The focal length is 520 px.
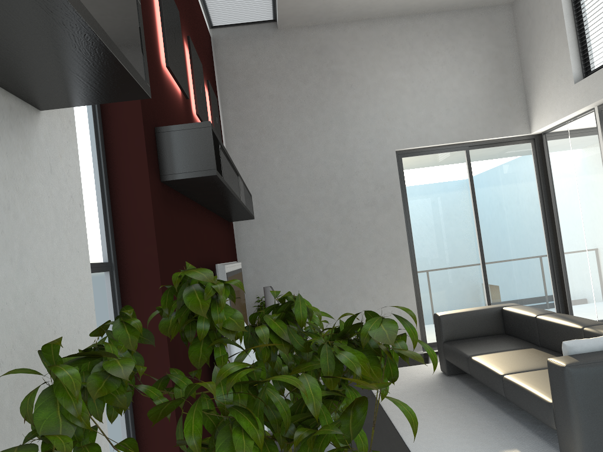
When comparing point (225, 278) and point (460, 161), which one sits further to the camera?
point (460, 161)

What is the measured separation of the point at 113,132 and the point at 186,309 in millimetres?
1877

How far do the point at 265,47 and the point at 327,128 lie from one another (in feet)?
4.44

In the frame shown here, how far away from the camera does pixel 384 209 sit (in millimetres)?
6899

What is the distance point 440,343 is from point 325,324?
1.71 metres

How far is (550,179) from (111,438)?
21.2 feet

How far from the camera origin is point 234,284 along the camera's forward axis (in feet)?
3.14

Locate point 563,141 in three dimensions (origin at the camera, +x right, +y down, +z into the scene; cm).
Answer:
(329, -106, 656)

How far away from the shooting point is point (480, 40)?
7.07 m

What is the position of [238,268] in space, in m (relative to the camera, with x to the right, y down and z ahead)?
(-0.57, 0.39, 4.72)

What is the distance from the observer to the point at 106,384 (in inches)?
31.9

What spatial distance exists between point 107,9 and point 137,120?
4.98 feet

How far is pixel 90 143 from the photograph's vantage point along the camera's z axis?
2.43 metres

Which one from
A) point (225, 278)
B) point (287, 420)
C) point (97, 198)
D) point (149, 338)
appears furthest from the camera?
point (225, 278)

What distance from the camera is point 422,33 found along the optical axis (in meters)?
7.05

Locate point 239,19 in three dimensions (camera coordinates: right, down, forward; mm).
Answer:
(-801, -2694, 6797)

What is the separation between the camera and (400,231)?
271 inches

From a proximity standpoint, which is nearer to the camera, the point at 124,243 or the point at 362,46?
the point at 124,243

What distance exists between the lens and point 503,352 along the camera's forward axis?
466cm

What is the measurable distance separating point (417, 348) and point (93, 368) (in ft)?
21.0

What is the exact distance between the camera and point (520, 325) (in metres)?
5.12

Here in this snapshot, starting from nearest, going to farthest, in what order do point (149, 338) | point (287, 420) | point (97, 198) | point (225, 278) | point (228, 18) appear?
point (287, 420), point (149, 338), point (97, 198), point (225, 278), point (228, 18)

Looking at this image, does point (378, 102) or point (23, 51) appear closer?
point (23, 51)
